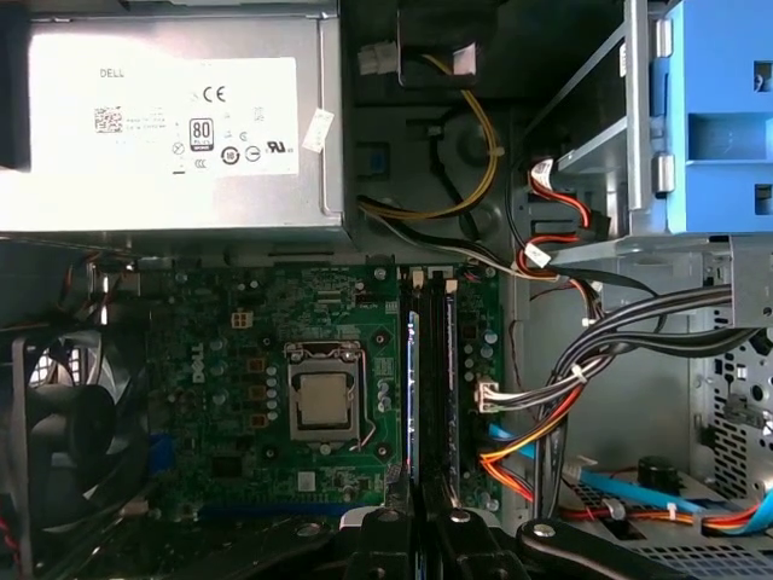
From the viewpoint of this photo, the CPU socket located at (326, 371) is 31.4 cm away.
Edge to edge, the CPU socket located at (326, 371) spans 4.6 cm.
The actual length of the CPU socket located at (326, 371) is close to 6.6 cm.
